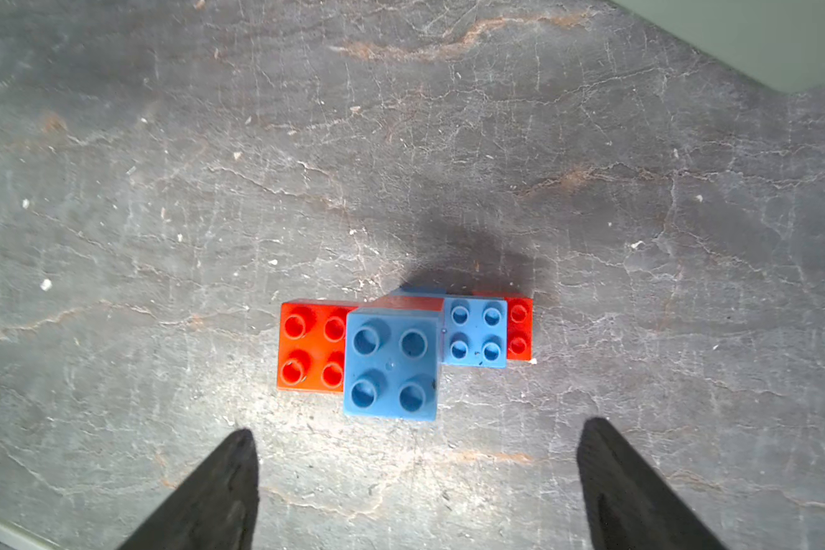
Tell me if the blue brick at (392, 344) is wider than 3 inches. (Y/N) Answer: N
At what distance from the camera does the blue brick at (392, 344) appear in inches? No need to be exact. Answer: Estimated at 6 inches.
